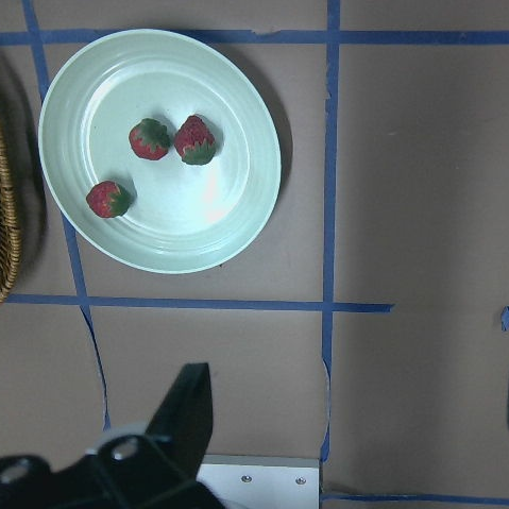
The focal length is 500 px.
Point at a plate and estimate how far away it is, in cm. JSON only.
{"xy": [194, 216], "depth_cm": 43.7}
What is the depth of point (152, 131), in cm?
39.0
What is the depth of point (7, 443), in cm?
55.6
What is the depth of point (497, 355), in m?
0.487
